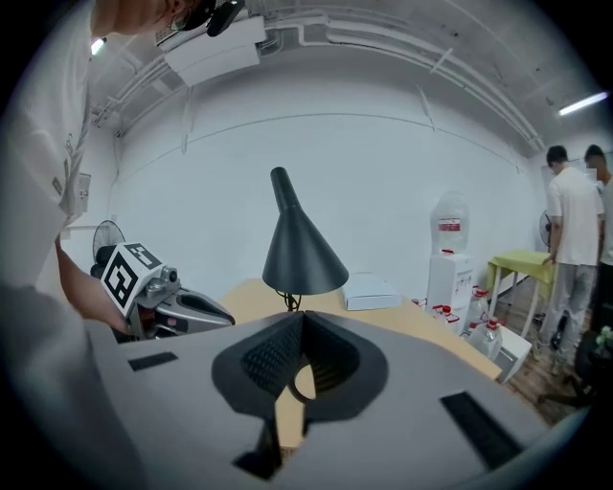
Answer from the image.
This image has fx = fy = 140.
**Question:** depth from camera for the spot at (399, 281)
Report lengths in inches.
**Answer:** 43.5 in.

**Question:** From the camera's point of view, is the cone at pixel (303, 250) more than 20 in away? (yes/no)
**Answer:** No

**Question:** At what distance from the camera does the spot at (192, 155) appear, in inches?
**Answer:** Somewhere near 43.0 in.

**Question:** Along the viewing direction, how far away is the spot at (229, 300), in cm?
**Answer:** About 73.7 cm from the camera.

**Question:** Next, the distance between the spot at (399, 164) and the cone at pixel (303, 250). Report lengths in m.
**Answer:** That's roughly 1.351 m.

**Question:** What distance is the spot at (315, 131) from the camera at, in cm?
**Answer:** I'd say 104.6 cm.

